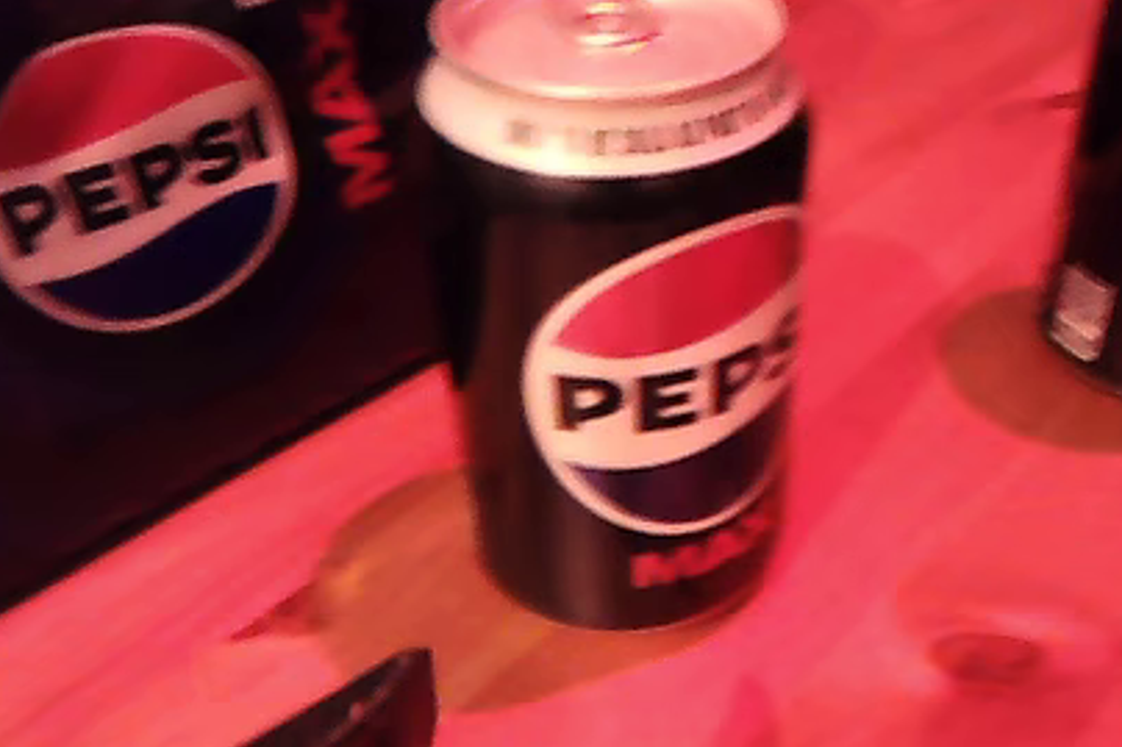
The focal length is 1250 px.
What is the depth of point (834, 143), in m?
0.408
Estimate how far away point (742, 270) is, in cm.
19.5
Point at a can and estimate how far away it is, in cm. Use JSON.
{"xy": [612, 101], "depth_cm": 17.8}
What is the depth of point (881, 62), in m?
0.456
